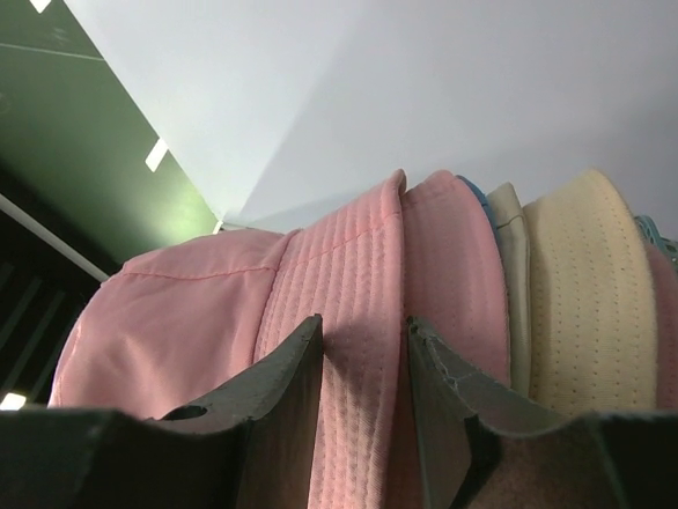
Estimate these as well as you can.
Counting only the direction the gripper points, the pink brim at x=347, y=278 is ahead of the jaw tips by nineteen millimetres.
